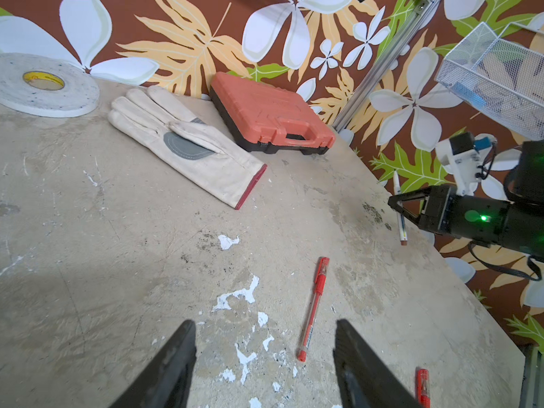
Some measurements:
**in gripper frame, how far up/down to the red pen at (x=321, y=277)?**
Down by 148 millimetres.

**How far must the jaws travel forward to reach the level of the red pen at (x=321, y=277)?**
185 millimetres.

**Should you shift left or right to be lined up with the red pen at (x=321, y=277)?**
Right.

